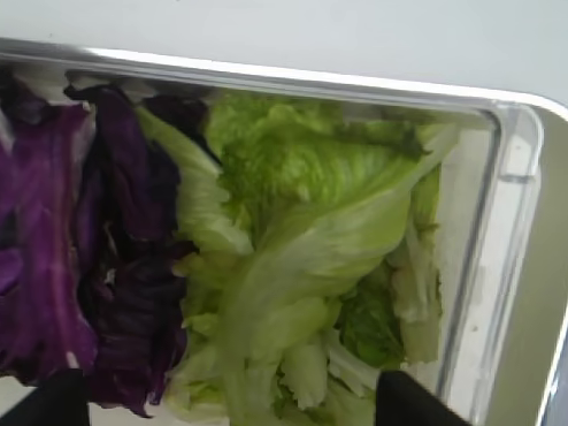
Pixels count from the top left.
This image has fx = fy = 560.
To close the gap between the purple cabbage at (47, 246) and the lettuce at (305, 271) by moving only the purple cabbage at (47, 246), which way should the arm slide it in the image, left or right?
=> Right.
In Hebrew reading order, which of the lettuce at (305, 271) or the purple cabbage at (47, 246) would be read first?
=> The lettuce.
